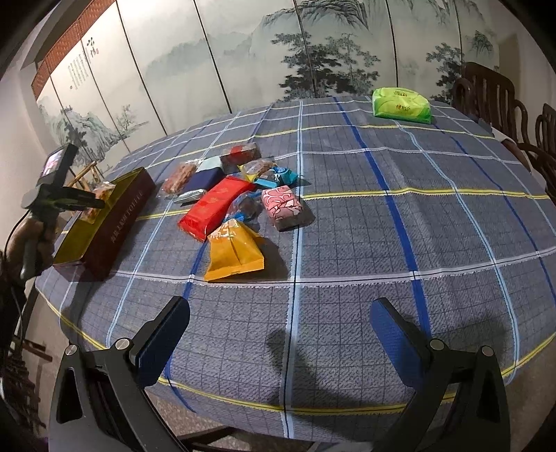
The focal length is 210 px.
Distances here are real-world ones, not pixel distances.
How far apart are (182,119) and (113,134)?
0.735 m

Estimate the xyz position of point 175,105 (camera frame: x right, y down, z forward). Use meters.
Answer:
(-0.645, -0.807, 1.039)

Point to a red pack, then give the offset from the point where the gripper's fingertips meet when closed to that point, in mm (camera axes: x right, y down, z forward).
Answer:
[215, 204], offset (-80, -75, 127)

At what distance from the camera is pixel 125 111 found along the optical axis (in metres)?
1.051

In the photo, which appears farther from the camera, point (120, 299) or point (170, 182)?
point (170, 182)

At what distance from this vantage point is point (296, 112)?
1.604 ft

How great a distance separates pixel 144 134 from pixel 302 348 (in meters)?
1.672

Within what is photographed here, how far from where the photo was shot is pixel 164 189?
12.75 inches

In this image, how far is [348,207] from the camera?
0.221m

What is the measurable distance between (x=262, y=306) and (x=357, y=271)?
0.276 feet

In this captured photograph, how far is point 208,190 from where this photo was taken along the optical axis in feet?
0.950

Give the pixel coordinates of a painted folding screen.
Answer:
(242, 51)

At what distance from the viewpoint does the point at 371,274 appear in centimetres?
16.5

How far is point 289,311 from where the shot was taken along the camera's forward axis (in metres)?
0.161

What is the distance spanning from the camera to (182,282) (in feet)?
0.664

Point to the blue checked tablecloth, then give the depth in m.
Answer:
[382,226], 0.195 m

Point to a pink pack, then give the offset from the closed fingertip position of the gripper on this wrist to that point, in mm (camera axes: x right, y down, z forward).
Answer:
(283, 204), offset (3, -67, 81)

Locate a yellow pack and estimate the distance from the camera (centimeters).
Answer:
(234, 252), 17.8 centimeters

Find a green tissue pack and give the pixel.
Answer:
(401, 104)

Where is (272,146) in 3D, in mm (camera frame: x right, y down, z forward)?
(-12, -160, 363)

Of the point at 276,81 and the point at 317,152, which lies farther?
the point at 276,81

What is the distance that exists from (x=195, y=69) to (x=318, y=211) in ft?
4.011

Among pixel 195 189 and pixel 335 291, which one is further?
pixel 195 189
